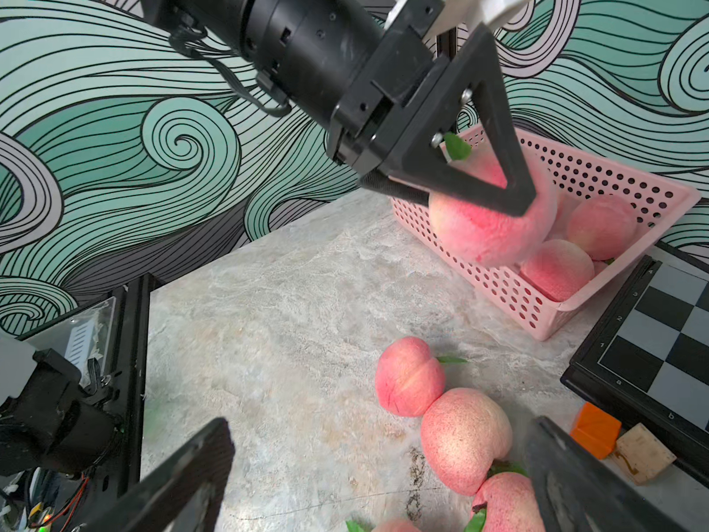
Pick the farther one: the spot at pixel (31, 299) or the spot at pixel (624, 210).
The spot at pixel (31, 299)

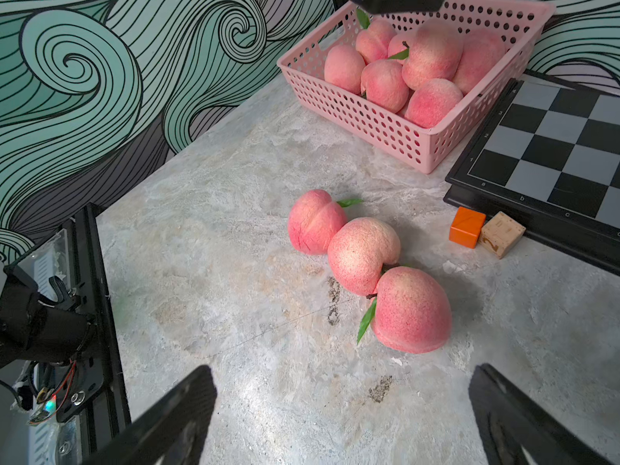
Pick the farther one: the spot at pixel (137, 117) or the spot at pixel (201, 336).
The spot at pixel (137, 117)

